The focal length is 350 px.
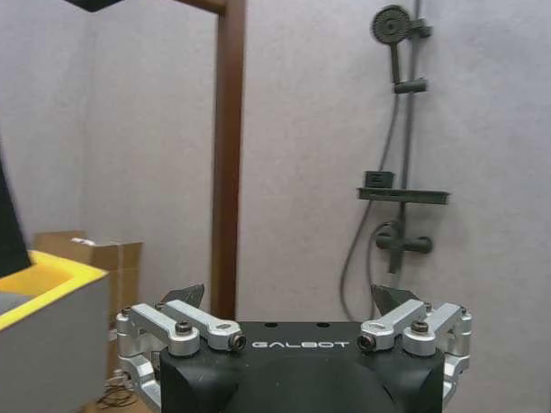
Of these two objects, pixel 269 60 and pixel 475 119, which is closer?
pixel 475 119

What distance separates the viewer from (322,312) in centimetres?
140.2

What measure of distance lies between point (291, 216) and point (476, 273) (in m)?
0.693

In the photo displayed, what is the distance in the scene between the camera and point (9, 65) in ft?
6.159

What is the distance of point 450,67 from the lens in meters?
1.154

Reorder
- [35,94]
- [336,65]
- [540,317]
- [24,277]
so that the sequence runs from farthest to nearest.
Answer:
[35,94] → [24,277] → [336,65] → [540,317]

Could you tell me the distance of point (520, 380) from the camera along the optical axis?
1.076 meters

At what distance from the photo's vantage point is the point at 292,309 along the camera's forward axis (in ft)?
4.827

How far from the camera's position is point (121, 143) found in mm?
2175

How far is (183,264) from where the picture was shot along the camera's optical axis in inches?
70.97

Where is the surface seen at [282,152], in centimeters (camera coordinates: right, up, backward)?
(2.8, 22.5, -148.0)

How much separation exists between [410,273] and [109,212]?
6.034ft

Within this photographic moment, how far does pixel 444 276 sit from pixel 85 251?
1.706 meters

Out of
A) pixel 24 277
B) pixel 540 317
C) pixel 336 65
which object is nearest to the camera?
pixel 540 317

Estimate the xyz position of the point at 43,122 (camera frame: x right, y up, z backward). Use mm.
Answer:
(-1374, 497, -2064)

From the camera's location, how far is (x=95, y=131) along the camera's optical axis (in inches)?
91.16

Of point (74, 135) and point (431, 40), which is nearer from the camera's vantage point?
point (431, 40)

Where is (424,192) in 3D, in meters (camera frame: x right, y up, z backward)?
(0.462, 0.044, -1.097)

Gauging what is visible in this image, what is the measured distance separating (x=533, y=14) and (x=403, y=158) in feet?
1.761

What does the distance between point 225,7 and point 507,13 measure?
99.0 centimetres

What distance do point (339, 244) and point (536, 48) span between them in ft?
2.824

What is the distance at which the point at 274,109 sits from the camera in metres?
1.493

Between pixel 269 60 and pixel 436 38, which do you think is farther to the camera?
pixel 269 60
